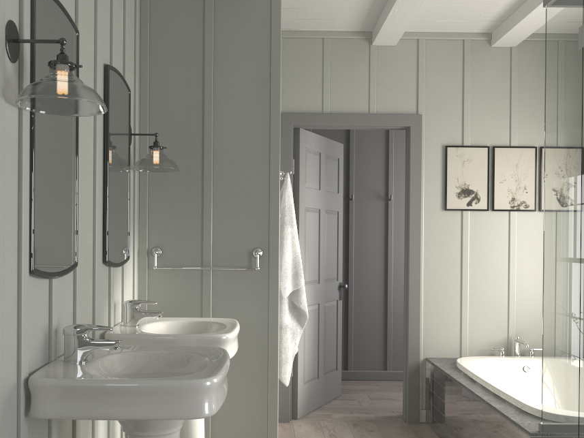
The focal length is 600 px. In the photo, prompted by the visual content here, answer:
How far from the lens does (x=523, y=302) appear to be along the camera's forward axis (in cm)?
435

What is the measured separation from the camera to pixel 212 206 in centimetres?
325

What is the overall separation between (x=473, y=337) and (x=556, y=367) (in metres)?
1.83

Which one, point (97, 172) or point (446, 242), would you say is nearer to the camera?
point (97, 172)

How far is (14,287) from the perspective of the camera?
5.24 ft

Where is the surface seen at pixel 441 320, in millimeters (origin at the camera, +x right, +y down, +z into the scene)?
(1063, 726, 4316)

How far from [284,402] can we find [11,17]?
3281 mm

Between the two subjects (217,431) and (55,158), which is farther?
(217,431)

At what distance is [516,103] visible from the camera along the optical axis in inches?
173

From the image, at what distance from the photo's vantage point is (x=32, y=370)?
1715 millimetres

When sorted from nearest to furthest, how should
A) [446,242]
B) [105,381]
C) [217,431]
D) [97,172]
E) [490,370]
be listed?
[105,381] < [97,172] < [217,431] < [490,370] < [446,242]

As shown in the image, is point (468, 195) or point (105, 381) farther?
point (468, 195)

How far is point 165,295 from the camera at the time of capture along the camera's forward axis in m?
3.22

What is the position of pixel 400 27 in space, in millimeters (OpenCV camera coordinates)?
(704, -1244, 4011)

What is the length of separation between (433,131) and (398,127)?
0.24 m

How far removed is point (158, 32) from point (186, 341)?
5.75 ft

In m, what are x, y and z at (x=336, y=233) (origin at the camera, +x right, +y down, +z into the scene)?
(0.37, 0.12, 4.95)

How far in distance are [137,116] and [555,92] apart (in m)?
1.98

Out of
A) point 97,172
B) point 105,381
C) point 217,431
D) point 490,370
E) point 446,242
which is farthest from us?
point 446,242

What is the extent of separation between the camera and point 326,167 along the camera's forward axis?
15.7 feet

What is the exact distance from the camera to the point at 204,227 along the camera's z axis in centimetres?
323

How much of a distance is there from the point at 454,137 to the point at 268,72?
1.69 m

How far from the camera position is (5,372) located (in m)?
1.53
